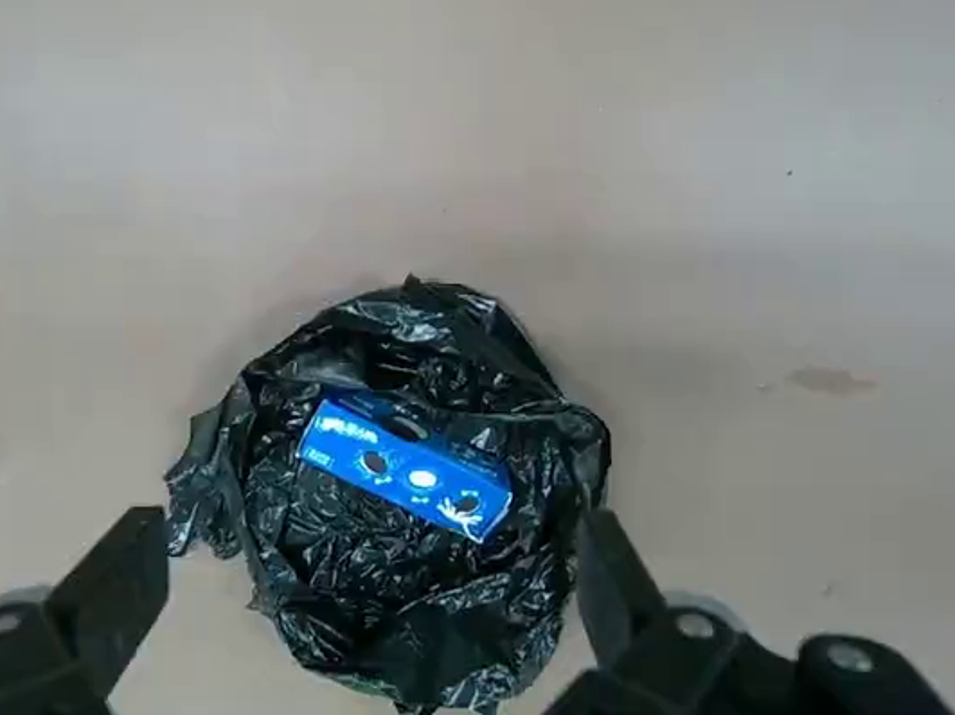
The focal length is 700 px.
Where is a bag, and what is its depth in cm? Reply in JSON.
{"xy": [412, 556], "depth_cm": 63.7}
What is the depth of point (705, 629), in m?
0.094
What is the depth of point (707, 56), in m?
0.581
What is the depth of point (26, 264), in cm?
60.2
